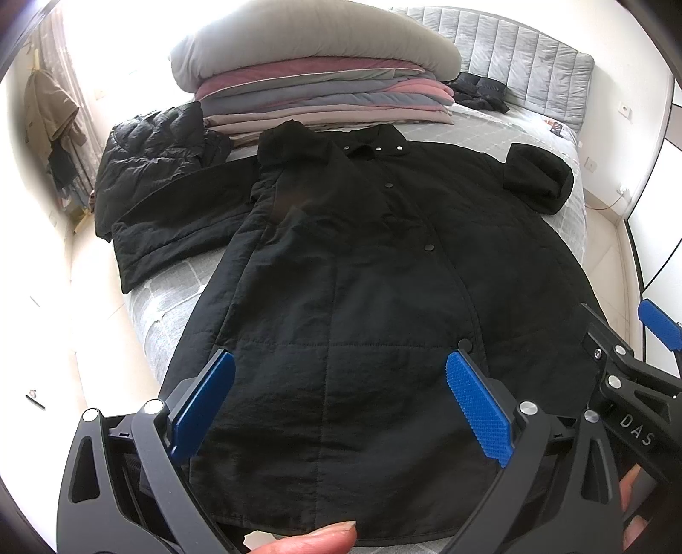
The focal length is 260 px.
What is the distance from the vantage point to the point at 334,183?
1.322 ft

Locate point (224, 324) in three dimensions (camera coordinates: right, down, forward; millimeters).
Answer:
(-111, 44, 239)

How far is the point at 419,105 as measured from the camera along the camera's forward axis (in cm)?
71.2

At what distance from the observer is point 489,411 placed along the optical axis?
70 mm

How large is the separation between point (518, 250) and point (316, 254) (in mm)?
302

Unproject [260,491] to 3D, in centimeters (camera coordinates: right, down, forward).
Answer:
(-5.9, 16.4, 14.8)

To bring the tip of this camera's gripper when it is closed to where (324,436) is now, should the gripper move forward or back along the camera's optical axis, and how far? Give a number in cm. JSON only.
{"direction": "forward", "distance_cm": 4.9}

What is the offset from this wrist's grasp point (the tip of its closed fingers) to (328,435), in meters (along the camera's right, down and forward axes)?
(-0.007, 0.087, 0.050)

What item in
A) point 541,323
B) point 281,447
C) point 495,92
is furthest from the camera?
point 495,92

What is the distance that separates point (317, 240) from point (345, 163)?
0.611 feet

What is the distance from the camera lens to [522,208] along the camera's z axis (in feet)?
1.341

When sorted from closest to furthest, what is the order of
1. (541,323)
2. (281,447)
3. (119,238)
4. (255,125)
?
(281,447) → (541,323) → (119,238) → (255,125)

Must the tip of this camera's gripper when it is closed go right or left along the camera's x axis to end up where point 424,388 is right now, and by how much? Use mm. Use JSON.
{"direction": "right", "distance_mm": 76}

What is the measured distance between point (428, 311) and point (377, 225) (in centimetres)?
16.1

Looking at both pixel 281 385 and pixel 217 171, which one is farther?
pixel 217 171

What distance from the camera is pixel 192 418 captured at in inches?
2.76

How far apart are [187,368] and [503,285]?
1.219ft

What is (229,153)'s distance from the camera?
556 mm

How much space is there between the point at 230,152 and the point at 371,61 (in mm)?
512

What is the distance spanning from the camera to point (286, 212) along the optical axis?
36.5 cm

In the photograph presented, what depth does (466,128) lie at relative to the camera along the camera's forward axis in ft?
2.471

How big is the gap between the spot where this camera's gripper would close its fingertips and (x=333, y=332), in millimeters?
114

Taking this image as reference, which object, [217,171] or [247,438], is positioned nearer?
[247,438]

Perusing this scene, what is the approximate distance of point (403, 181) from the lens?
0.452m

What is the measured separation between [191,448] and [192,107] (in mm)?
671

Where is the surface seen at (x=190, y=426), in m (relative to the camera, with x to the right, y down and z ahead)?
(-0.049, 0.049, 0.068)

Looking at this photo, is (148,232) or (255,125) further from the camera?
(255,125)
